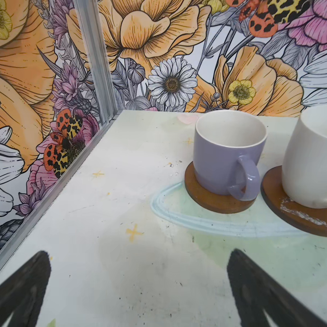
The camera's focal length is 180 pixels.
1. How far ahead, along the approach direction, is the lavender cup seen at (224, 158) from the gripper fingers? Tell me briefly.
Approx. 134 millimeters.
2. How much lateral travel brings the tool tip in line with the brown disc seen at (204, 202)? Tell me briefly.
Looks like 96 millimeters to the right.
3. lateral delta fingertips to the lavender cup seen at (224, 158)
Tell me briefly.
Best guess: 104 millimeters to the right.
4. From where this photo was taken, how far away is the brown disc seen at (204, 202)? Tell me briefly.
The camera is 264 millimeters from the brown disc seen at (204, 202).
